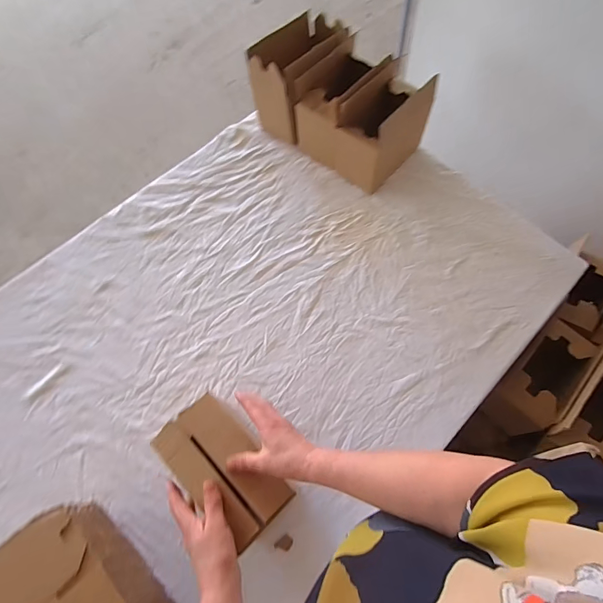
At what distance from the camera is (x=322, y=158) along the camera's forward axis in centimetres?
90.9

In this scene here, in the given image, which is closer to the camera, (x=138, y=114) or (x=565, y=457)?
(x=565, y=457)

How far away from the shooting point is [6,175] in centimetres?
179.8

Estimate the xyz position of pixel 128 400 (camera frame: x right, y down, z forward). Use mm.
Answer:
(-311, 180, 719)

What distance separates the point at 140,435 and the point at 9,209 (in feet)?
5.220

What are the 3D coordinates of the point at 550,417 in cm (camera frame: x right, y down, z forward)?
(50.6, 23.6, 73.6)

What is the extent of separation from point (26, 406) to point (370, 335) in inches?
25.01

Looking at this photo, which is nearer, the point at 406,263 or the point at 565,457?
the point at 565,457

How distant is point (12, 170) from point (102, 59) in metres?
0.806

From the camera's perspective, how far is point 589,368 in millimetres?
717

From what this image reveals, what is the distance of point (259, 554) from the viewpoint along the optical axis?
0.597 m

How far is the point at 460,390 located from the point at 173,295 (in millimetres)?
588

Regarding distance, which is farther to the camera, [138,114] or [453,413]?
[138,114]

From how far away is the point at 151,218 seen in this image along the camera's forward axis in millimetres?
871

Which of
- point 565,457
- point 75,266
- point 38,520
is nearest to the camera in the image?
point 565,457

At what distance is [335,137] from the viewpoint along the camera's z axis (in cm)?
79.0

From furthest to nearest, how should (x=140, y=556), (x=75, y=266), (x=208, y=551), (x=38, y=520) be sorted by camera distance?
(x=75, y=266) → (x=140, y=556) → (x=38, y=520) → (x=208, y=551)

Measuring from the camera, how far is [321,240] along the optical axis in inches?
32.72

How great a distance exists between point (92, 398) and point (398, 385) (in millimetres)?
558

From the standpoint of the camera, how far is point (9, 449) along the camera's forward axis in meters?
0.703

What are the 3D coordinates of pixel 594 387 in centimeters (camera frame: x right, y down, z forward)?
(53.7, 15.7, 66.0)

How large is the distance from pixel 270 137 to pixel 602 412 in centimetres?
91.2

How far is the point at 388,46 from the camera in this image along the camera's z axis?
1.993 meters
